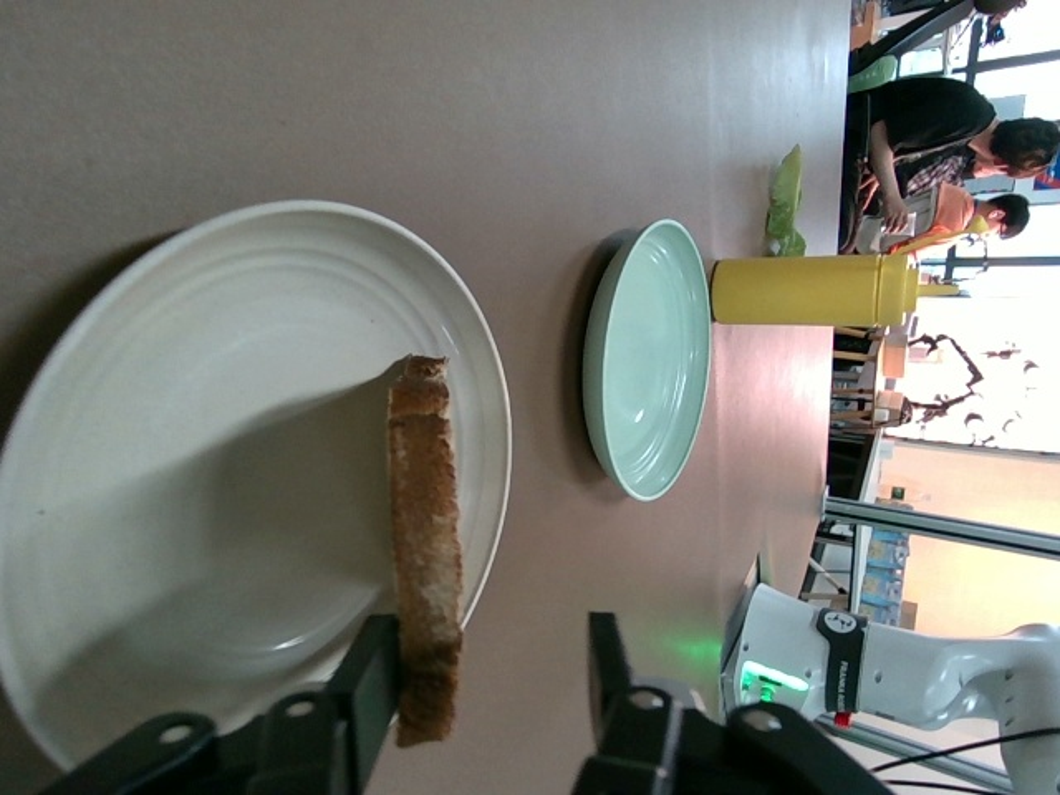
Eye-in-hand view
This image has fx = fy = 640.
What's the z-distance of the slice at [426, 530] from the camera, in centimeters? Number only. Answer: 15.6
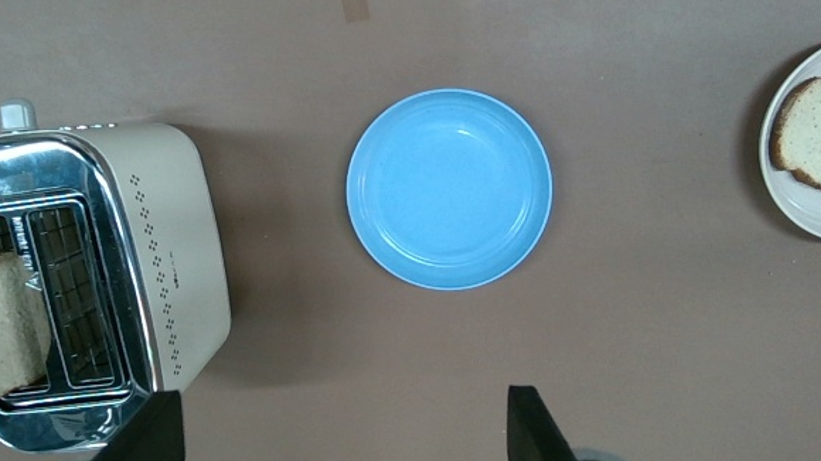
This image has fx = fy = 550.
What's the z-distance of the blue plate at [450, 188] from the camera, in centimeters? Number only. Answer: 54.8
